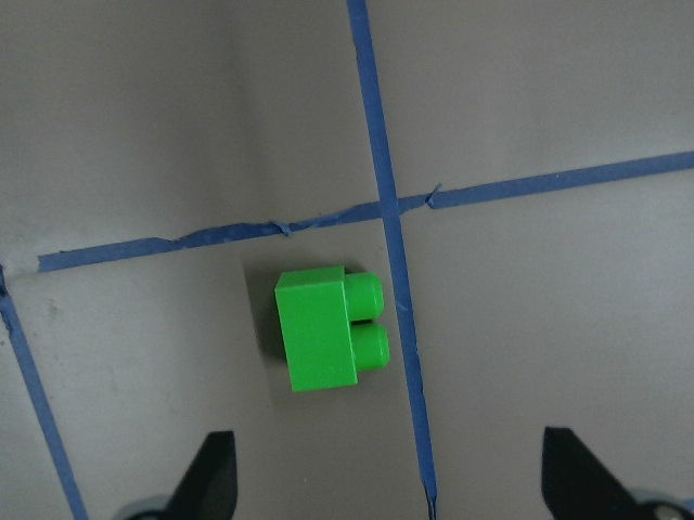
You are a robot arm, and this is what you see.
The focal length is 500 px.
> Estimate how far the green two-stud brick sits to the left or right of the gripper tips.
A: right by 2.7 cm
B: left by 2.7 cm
B
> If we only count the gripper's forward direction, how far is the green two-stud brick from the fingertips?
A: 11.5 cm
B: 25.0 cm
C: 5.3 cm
A
